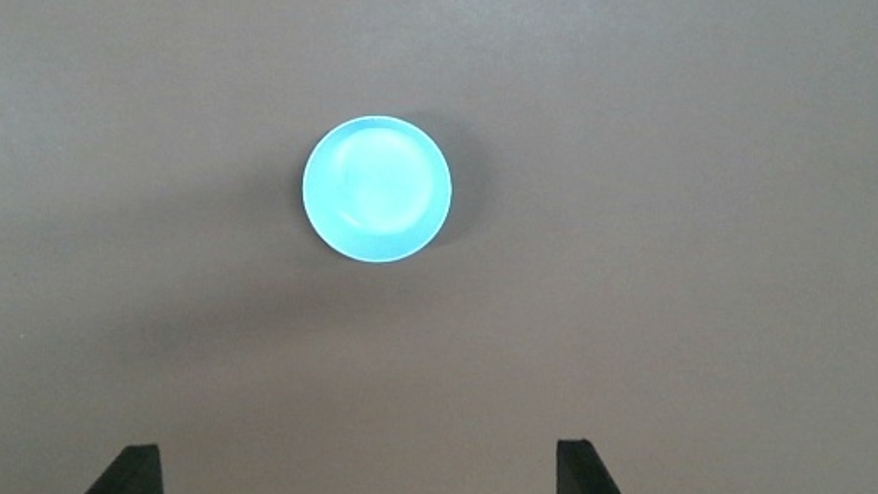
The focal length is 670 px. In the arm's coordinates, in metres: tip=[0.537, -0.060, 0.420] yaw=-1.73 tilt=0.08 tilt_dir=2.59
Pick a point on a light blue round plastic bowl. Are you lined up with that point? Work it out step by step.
Light blue round plastic bowl: at (374, 175)
Spot straight below the gripper: (401, 184)
Error right in the picture ≈ -0.024 m
Error up in the picture ≈ 0.008 m
Picture right, in the arm's axes = (cos(yaw), sin(yaw)) = (cos(-1.73), sin(-1.73)) = (-0.159, -0.987)
Picture up, in the arm's axes = (-sin(yaw), cos(yaw)) = (0.987, -0.159)
Move = error right × picture right + error up × picture up = -0.024 × (-0.159, -0.987) + 0.008 × (0.987, -0.159) = (0.012, 0.022) m
Goal = tip + move = (0.537, -0.060) + (0.012, 0.022) = (0.549, -0.038) m
Length of the move = √(0.012² + 0.022²) = 0.025 m
Lined up (within 0.02 m)? 0.025 ≥ 0.02, so no
